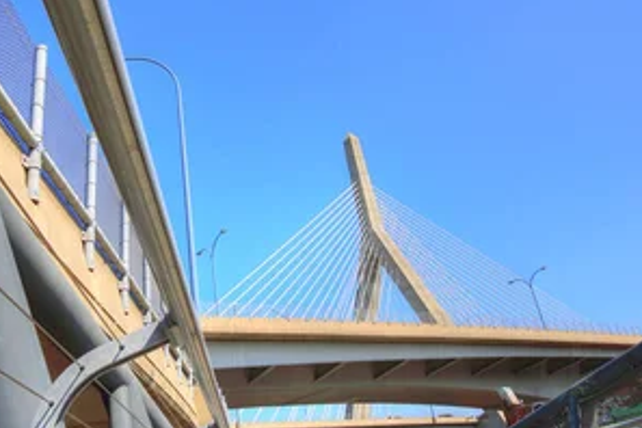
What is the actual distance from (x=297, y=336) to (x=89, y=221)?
16951mm

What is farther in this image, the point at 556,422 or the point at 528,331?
the point at 528,331

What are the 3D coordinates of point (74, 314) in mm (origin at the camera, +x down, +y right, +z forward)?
(639, -1567, 4046)

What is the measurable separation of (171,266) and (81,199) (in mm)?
4014

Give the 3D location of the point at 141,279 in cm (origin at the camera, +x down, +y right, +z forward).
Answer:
(95, -260, 930)

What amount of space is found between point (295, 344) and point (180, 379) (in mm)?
12149

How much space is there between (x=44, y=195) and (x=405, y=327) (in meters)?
22.0

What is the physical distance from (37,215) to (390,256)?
2651cm

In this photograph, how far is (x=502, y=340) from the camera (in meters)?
28.8

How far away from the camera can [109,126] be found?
1942 mm

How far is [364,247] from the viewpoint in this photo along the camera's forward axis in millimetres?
32551

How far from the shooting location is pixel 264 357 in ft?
72.5

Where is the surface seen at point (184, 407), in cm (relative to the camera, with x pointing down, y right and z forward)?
(315, -225, 1073)

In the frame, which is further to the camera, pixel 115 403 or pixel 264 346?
pixel 264 346

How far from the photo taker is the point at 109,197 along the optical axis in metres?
7.79

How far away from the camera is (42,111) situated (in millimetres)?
5114

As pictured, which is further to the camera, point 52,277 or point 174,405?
point 174,405

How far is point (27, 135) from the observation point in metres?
4.78

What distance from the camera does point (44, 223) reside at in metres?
4.84

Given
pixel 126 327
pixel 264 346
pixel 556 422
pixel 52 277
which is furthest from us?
pixel 264 346

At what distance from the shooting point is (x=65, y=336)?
4.17 metres

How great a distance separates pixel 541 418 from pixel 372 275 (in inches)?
852

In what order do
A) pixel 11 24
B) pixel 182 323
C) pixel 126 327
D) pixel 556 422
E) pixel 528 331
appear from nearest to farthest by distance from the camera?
pixel 182 323, pixel 11 24, pixel 126 327, pixel 556 422, pixel 528 331
